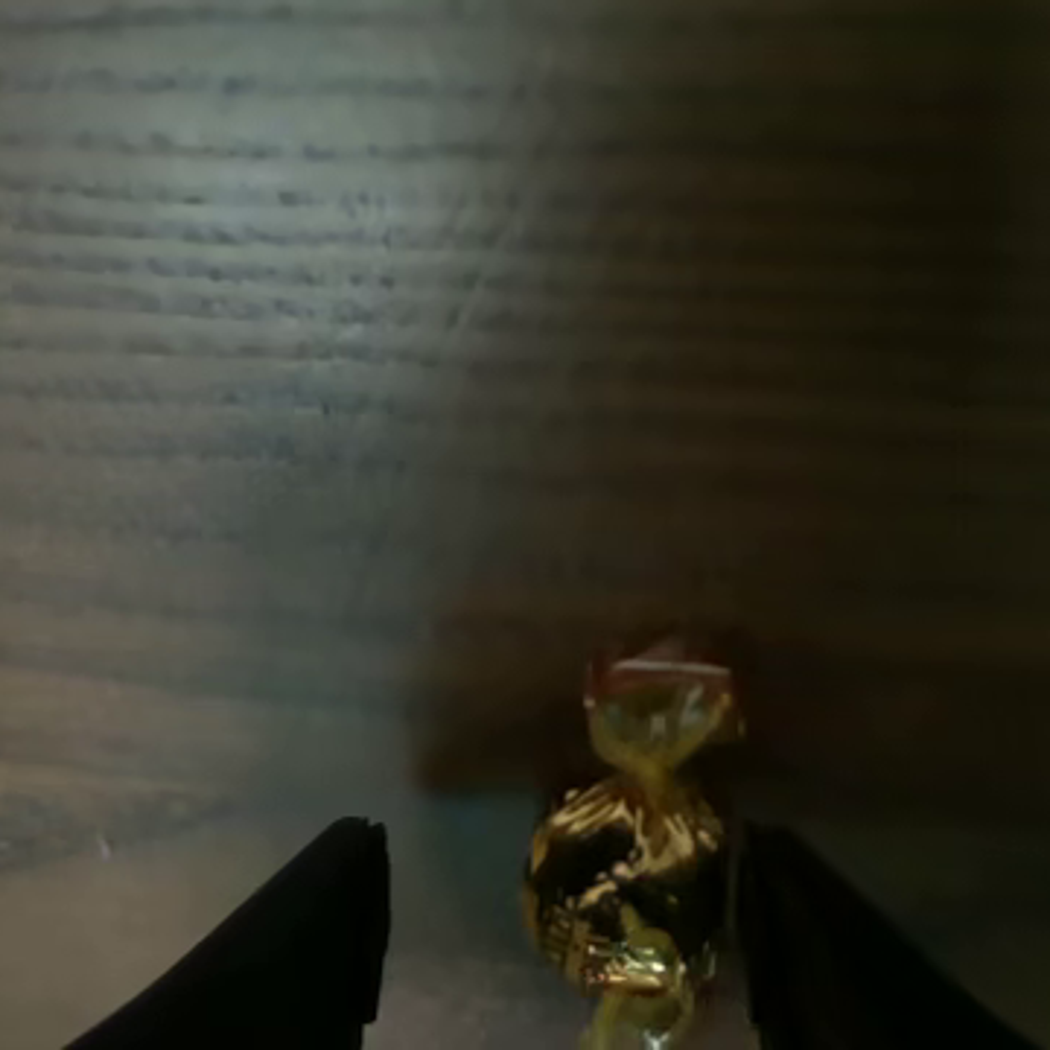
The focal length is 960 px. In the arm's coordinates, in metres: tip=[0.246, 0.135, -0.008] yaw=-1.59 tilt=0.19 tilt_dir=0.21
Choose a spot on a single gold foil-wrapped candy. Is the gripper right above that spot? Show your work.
Single gold foil-wrapped candy: pixel (634, 858)
Going straight down, the gripper lands at: (578, 827)
Gap right in the picture ≈ 0.005 m
Gap up in the picture ≈ 0.004 m
Picture right, in the arm's axes = (cos(yaw), sin(yaw)) = (cos(-1.59), sin(-1.59)) = (-0.019, -1.000)
Picture up, in the arm's axes = (-sin(yaw), cos(yaw)) = (1.000, -0.019)
Move = gap right × picture right + gap up × picture up = 0.005 × (-0.019, -1.000) + 0.004 × (1.000, -0.019) = (0.004, -0.005) m
Target = tip + move = (0.246, 0.135) + (0.004, -0.005) = (0.250, 0.130) m
Length of the move = √(0.004² + (-0.005)²) = 0.006 m
Lined up (within 0.02 m)? 0.006 < 0.02, so yes
